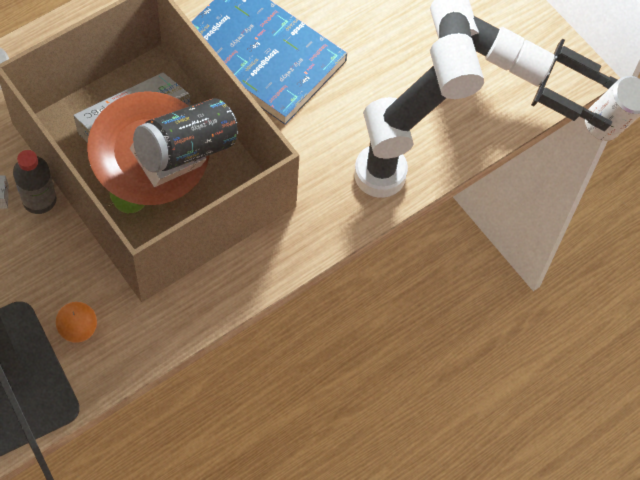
> What's the distance between the book @ (x=270, y=52) and the can @ (x=617, y=108)?
2.0 feet
> Say whether the book @ (x=270, y=52) is located less than 6 feet from the camera that shot this. Yes or no?
no
> Give me the range from the camera to the spot at pixel (x=156, y=33).
7.5 feet
